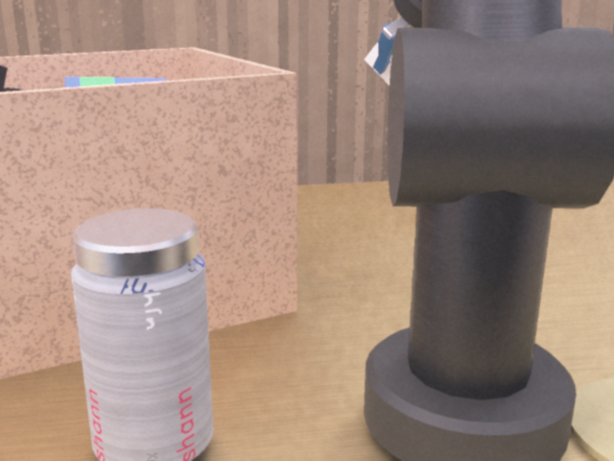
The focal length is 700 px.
How far from the camera would you say the jar @ (143, 334) is? Answer in m.

0.306 m

How much further away from here is point (565, 216) than point (241, 260)? Answer in m.

0.237 m

Check: point (518, 233) nearer than 0.23 m to camera? Write 1 for yes and 0 for no.

0

